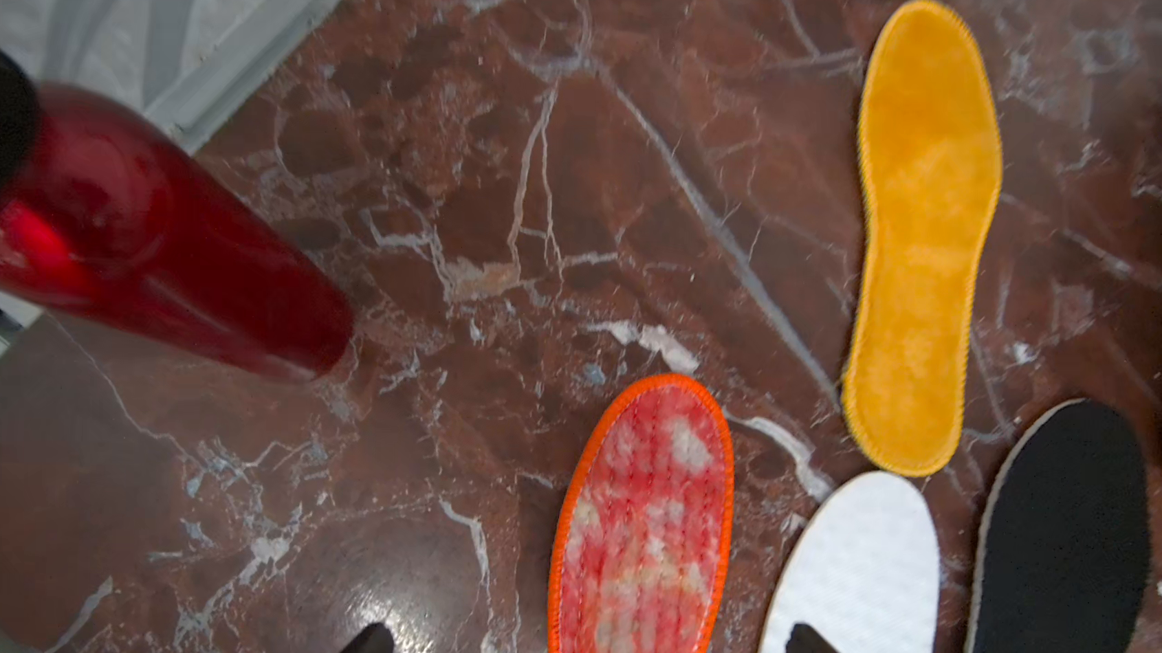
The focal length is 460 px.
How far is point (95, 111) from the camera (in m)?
0.10
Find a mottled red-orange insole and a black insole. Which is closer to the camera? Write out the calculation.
Mottled red-orange insole: at (639, 559), depth ≈ 19.2 cm
Black insole: at (1066, 533), depth ≈ 21.5 cm
Comparison: 19.2 < 21.5
Answer: mottled red-orange insole
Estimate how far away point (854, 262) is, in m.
0.23
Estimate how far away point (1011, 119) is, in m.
0.25
